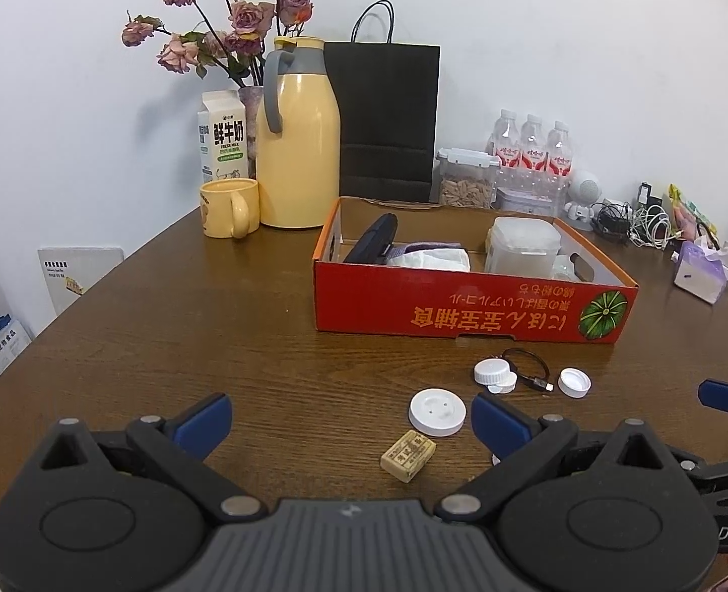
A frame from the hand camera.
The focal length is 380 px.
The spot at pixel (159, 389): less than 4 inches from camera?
no
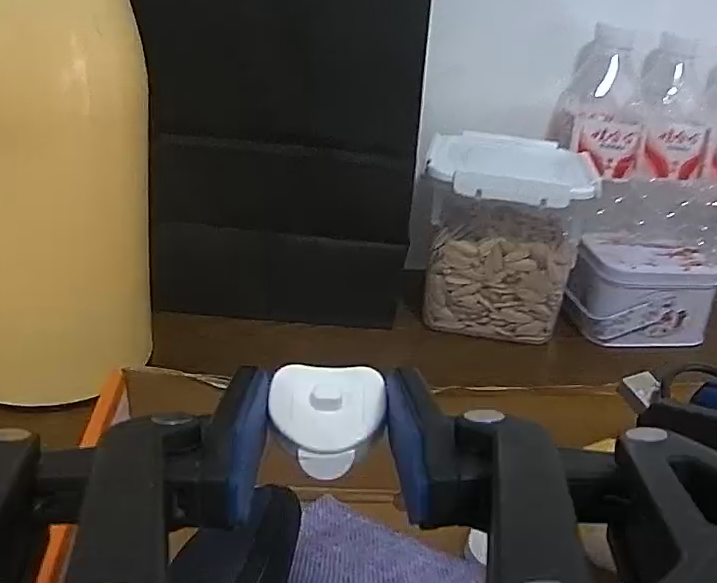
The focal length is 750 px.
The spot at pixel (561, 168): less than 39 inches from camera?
yes
